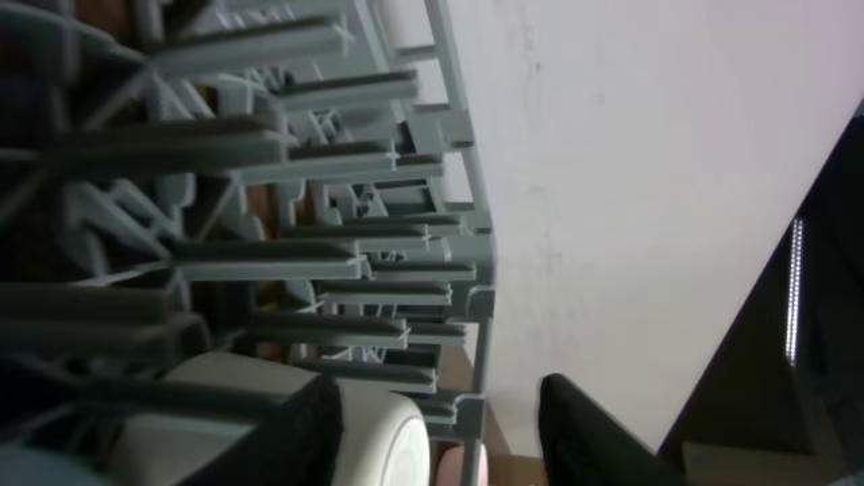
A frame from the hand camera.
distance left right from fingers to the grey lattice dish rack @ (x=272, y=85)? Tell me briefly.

83 millimetres to the left, more or less.

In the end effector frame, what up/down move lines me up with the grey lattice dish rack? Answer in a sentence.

You need 46 millimetres up.

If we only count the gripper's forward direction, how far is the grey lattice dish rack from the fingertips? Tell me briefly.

165 millimetres ahead.

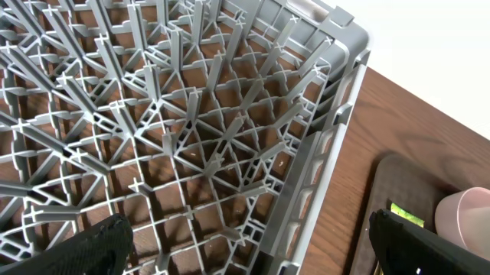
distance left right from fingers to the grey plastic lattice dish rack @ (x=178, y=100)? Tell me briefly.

92 millimetres to the left, more or less.

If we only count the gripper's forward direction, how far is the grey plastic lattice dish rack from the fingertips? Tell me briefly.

249 millimetres ahead.

